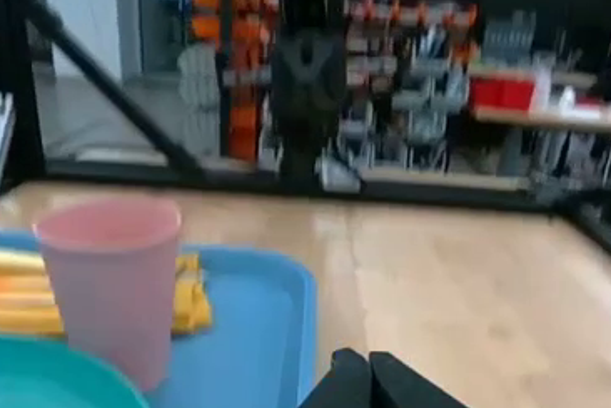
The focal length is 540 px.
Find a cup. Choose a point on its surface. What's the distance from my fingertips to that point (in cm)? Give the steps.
Where the fingertips would meet: pixel (363, 374), depth ≈ 10.9 cm
Cup: pixel (117, 266), depth ≈ 30.0 cm
Forward = object depth - fingertip depth = 30.0 - 10.9 = 19.1 cm
Right of the fingertips ≈ -11.7 cm
Down from the fingertips ≈ -2.7 cm
Distance = √(forward² + right² + down²) = √(19.1² + (-11.7)² + (-2.7)²) = 22.6 cm
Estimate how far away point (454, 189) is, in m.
0.78
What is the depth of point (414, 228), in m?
0.67
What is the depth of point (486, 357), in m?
0.43
